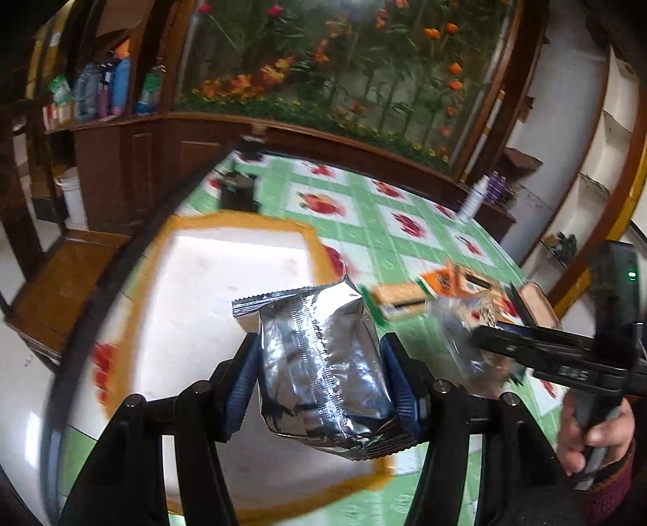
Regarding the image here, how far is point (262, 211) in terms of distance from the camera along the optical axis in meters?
0.394

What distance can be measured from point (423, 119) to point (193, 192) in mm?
1421

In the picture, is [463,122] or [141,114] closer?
[141,114]

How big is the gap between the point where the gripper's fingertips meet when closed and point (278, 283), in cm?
16.2

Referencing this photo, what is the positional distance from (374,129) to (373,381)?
1.437 m

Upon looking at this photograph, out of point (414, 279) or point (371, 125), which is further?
point (371, 125)

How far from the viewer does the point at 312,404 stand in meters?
0.091

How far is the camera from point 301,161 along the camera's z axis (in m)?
0.639

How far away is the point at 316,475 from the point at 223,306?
18.0cm

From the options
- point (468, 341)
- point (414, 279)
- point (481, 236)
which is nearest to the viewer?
point (468, 341)

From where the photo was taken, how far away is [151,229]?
0.883 ft

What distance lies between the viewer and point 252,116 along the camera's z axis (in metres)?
1.070

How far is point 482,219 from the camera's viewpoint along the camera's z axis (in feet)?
4.606

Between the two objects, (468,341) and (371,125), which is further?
(371,125)

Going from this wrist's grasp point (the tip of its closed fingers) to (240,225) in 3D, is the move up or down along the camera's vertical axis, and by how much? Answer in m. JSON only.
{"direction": "up", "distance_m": 0.093}

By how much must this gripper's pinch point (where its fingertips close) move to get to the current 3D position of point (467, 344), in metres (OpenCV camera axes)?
(0.121, 0.025, 0.044)

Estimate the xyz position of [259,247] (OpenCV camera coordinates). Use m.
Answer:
(-0.080, -0.031, 0.312)

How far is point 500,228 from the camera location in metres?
1.461

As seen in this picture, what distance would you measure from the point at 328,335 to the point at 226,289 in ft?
0.587

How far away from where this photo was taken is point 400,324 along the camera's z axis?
0.970 ft

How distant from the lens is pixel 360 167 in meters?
1.295

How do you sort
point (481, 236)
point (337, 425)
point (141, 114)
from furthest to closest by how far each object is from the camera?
point (141, 114)
point (481, 236)
point (337, 425)

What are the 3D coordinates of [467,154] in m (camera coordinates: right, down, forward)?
(0.929, -0.750, 1.260)

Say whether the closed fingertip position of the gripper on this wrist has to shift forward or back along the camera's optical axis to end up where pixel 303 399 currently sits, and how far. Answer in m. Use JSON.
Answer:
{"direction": "back", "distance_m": 0.038}

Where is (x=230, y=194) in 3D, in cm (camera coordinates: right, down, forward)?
(-13.0, -11.1, 32.5)

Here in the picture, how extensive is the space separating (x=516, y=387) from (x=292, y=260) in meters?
0.385

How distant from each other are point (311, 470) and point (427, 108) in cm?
163.7
